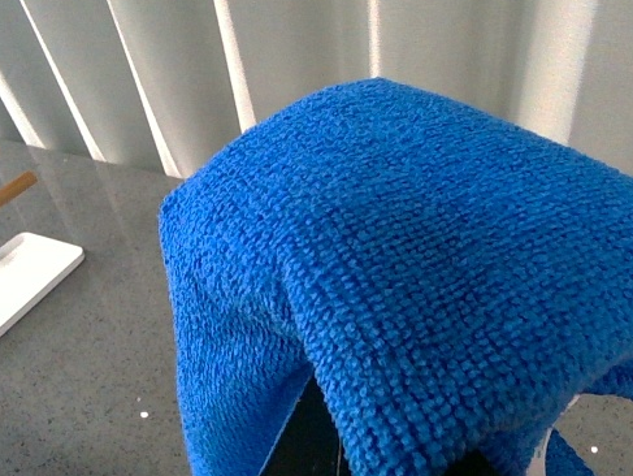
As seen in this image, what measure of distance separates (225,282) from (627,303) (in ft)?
0.202

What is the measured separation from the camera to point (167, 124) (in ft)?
2.167

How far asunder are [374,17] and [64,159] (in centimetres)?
58.7

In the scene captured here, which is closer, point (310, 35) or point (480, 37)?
point (480, 37)

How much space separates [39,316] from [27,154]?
17.42 inches

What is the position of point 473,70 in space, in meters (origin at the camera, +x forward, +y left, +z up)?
(0.486, -0.147, 0.156)

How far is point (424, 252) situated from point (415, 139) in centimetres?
3.0

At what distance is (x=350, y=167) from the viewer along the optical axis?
9.1cm

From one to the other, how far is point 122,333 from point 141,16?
347 millimetres

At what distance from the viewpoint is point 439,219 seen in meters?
0.081

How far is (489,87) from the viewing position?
49.4 centimetres

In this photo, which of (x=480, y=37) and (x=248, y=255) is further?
(x=480, y=37)

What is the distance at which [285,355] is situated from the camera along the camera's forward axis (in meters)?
0.091

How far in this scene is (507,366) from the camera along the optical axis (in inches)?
2.62

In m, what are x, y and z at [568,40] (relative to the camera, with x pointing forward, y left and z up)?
(0.385, -0.187, 0.146)

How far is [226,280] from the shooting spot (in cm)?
9.0

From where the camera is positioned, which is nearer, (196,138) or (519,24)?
(519,24)

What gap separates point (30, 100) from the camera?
2.583ft

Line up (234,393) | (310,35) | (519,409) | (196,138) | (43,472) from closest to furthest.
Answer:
(519,409) < (234,393) < (43,472) < (310,35) < (196,138)

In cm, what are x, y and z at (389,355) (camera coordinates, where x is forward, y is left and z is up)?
(6.7, -0.9, -1.5)

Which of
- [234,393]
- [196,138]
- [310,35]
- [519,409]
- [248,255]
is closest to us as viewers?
[519,409]

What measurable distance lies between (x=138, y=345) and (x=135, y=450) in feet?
0.359

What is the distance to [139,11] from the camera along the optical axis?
56.1 cm
